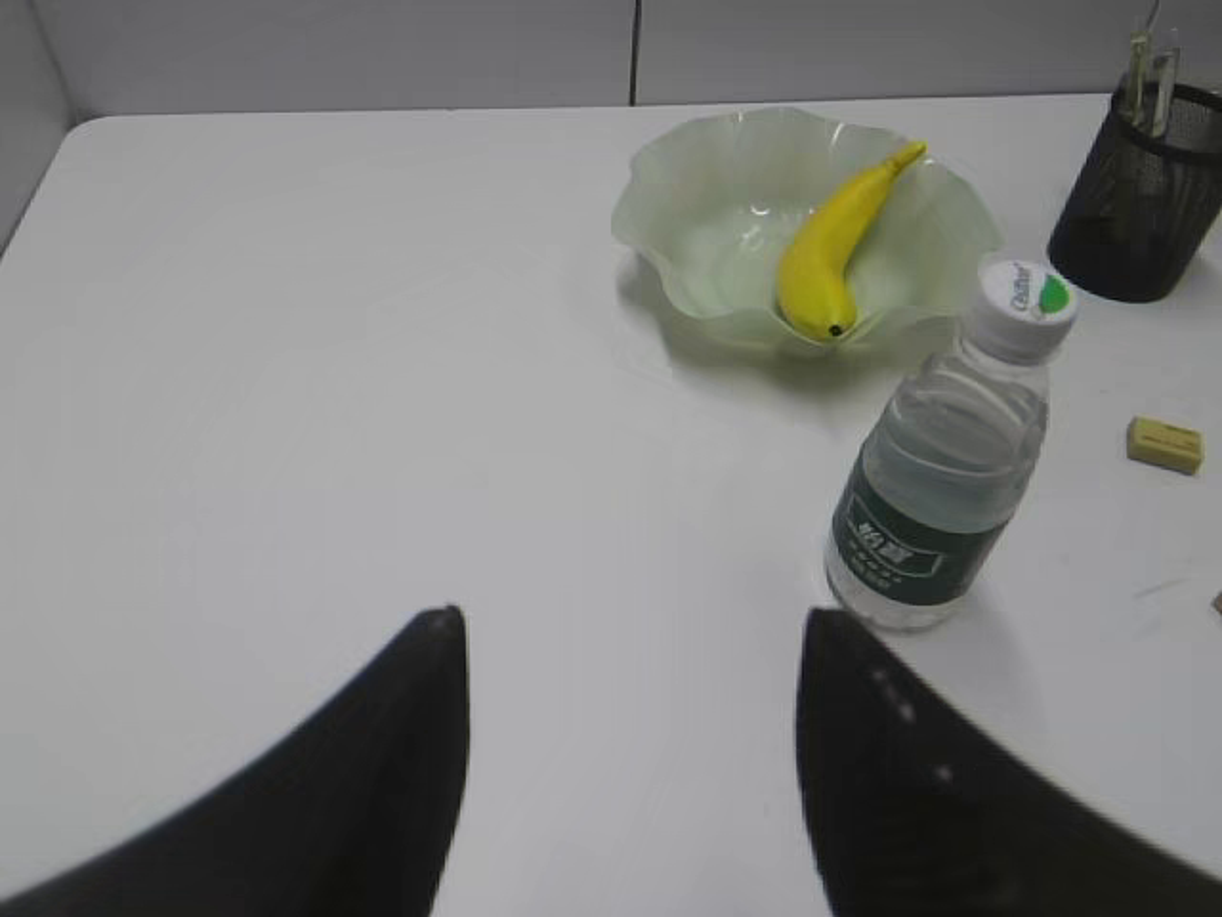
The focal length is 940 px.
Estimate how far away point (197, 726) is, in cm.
36.1
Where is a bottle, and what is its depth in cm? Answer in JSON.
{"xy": [942, 480], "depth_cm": 33.5}
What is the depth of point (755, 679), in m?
0.39
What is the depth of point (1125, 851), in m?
0.07
